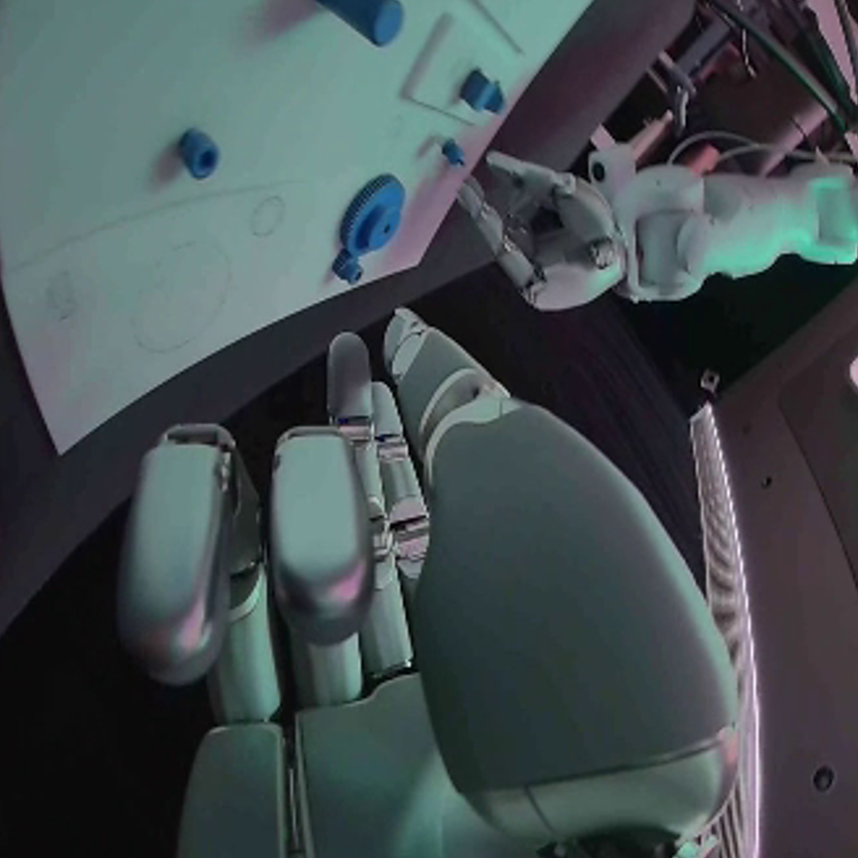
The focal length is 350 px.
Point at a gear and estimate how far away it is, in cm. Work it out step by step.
Location: (372, 223)
Opposite edges: (346, 246), (403, 188)
Size in the image = √((403 - 346)² + (246 - 188)²) = 81 px
Actual size ≈ 5.9 cm
Depth = focal length × actual size / size in the image = 350 × 5.9 / 81 = 25.5 cm
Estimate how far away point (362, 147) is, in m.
0.187
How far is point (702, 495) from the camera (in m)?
2.519
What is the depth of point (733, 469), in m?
2.344
